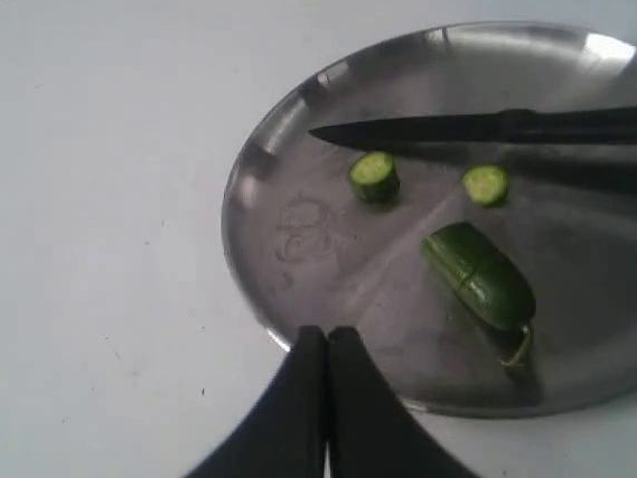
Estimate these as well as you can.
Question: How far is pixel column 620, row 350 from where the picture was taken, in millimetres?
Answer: About 207 millimeters from the camera.

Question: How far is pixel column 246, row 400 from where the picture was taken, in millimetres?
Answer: About 228 millimeters from the camera.

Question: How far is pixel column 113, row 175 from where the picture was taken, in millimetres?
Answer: About 350 millimeters from the camera.

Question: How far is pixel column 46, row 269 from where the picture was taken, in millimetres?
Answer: About 307 millimeters from the camera.

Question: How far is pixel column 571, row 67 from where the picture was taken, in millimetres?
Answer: About 316 millimeters from the camera.

